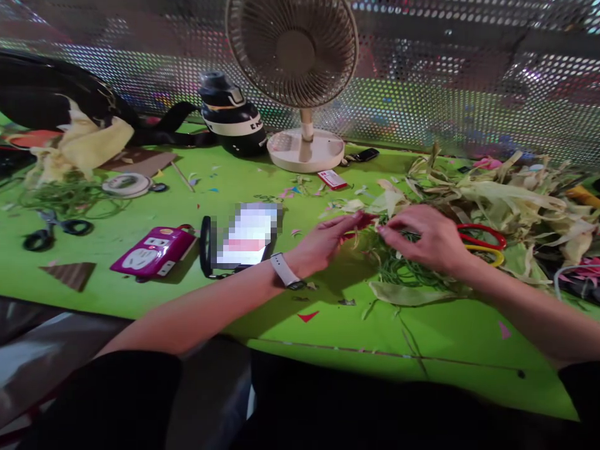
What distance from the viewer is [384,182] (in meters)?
0.408

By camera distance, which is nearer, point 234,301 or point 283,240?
point 234,301

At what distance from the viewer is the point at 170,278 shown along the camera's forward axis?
0.352 meters

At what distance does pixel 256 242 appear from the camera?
1.240 ft

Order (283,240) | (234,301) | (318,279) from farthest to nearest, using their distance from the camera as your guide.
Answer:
(283,240) > (318,279) > (234,301)

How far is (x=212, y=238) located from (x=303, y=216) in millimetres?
167

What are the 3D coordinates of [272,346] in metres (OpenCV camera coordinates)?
(-0.033, 0.210, 0.268)

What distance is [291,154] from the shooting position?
0.477m

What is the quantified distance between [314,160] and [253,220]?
0.231 m

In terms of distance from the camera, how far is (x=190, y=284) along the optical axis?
33.9 cm

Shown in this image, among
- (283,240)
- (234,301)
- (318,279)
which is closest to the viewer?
(234,301)

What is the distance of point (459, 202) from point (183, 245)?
0.537 metres

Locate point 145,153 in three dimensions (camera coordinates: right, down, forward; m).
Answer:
(-0.357, -0.225, 0.552)

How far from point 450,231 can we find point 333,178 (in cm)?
30.0

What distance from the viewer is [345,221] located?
268 mm

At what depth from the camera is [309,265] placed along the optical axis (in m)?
0.259

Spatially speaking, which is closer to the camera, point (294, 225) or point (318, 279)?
point (318, 279)

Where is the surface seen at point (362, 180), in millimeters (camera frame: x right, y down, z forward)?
(147, -139, 446)

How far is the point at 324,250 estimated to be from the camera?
260 millimetres

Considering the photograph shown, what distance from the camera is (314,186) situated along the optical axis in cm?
44.1

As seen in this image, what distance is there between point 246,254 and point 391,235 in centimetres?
24.5

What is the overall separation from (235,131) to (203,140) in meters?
0.155
